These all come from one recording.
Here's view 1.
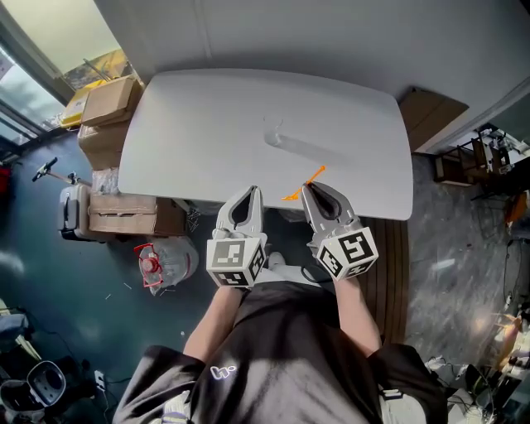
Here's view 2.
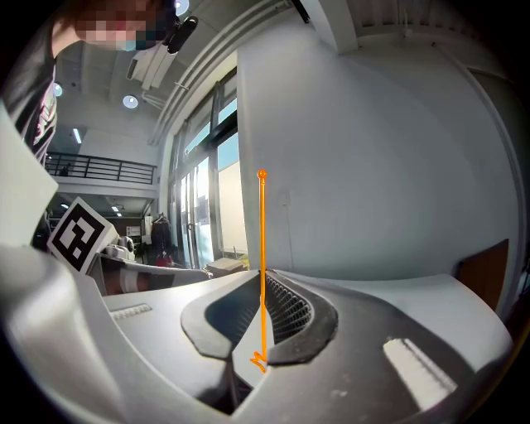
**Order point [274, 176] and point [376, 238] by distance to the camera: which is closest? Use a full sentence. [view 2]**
Of point [274, 176] and point [376, 238], the camera is closer to point [376, 238].

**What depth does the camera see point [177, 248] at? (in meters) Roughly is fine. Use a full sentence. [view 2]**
The distance from the camera to point [177, 248] is 2.7 metres.

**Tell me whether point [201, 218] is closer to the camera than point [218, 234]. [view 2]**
No.

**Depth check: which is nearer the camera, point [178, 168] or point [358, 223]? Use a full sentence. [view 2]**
Comparing point [178, 168] with point [358, 223], the nearer to the camera is point [358, 223].

